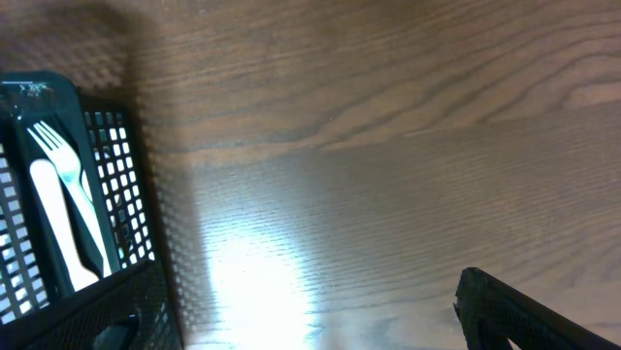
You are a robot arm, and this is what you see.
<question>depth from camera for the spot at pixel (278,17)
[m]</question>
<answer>0.266</answer>
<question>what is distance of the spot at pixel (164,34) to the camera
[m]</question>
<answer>0.267</answer>
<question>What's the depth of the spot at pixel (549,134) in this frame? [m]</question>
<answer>0.287</answer>
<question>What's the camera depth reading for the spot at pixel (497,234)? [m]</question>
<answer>0.305</answer>
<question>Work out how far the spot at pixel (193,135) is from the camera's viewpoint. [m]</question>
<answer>0.283</answer>
